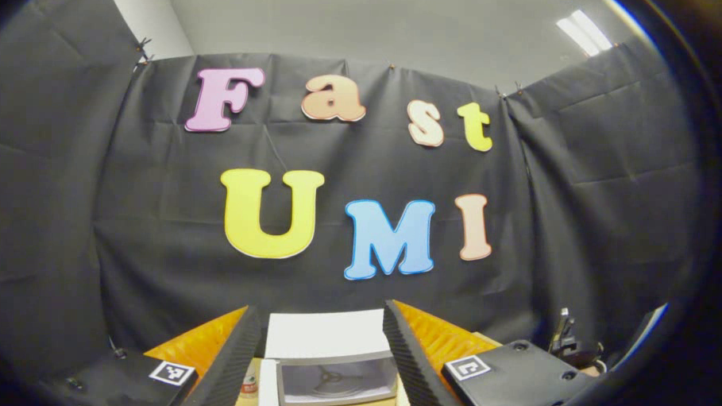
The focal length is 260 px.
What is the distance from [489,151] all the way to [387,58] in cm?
182.4

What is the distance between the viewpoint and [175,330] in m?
0.596

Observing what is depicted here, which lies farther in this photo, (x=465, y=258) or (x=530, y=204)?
(x=530, y=204)

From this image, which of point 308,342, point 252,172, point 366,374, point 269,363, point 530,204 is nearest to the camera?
point 269,363

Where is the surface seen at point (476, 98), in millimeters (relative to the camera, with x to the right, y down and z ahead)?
(691, -652, 1235)

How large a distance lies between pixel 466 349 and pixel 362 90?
1.119 meters

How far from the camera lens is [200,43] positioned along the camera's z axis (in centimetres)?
176.2

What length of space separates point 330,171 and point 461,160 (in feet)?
2.013

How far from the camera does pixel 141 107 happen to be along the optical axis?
2.195 feet

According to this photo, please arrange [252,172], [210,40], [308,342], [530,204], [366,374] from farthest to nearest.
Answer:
[210,40]
[530,204]
[252,172]
[366,374]
[308,342]

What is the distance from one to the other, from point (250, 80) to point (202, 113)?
0.259 m

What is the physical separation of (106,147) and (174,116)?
0.325 metres

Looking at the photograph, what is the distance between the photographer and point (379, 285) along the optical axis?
862 mm

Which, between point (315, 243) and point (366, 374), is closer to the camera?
point (366, 374)

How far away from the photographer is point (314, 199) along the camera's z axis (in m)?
0.845

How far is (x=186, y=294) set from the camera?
630mm

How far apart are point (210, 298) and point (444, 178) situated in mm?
1026

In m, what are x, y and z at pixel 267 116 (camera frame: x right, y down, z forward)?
(-0.347, -0.375, 0.863)

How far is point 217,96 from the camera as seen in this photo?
0.809m

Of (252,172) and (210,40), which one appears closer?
(252,172)

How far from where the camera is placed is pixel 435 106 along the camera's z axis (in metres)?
1.122

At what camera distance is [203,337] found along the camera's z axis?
0.301 ft

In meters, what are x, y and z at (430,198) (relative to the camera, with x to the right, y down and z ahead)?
(0.283, -0.020, 0.996)
